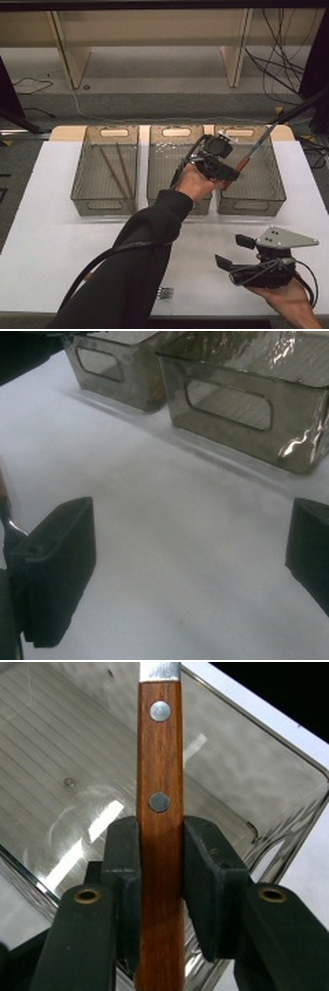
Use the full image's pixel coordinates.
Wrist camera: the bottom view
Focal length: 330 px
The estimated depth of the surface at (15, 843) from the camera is 20 centimetres.
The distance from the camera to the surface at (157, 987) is 9 centimetres.
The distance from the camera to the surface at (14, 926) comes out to 18 centimetres.
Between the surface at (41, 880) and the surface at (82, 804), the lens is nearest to the surface at (41, 880).
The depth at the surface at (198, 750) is 24 centimetres.
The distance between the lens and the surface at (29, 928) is 19 centimetres.
